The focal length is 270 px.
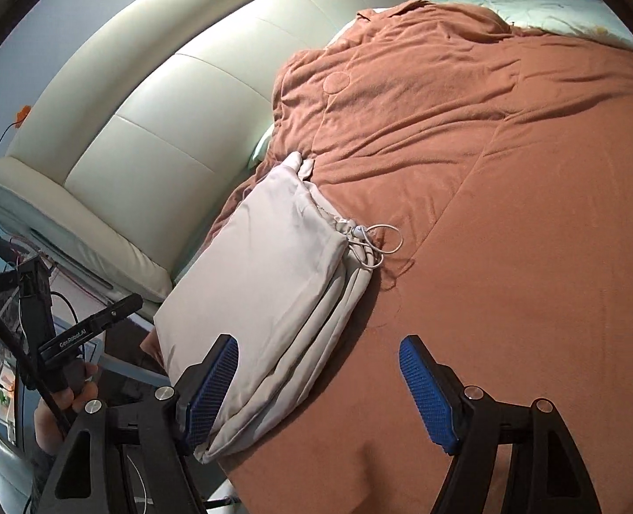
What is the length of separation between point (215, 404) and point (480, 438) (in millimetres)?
84

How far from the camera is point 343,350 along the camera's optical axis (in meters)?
0.25

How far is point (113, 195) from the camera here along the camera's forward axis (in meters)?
0.56

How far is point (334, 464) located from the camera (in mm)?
182

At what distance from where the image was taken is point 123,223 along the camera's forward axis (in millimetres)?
597

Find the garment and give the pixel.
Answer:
(270, 270)

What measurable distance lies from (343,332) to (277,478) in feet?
0.54

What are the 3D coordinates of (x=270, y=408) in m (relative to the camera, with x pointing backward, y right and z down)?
(-0.230, -0.045, 0.146)

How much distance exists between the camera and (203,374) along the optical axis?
79 millimetres

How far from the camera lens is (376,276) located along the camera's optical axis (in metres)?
0.27

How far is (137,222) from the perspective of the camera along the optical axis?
2.043 feet

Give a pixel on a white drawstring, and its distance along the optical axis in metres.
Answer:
[380, 240], 0.292 metres

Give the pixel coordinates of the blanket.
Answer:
(520, 235)

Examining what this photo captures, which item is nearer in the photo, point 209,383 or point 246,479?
point 209,383

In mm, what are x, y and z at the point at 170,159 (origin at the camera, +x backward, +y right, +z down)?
(-640, -405, -275)

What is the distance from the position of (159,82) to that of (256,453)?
0.90 metres

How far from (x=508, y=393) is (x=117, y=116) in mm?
944

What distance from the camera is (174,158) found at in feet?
2.12

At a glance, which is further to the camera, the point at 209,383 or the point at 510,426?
the point at 209,383

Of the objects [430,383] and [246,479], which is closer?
[430,383]
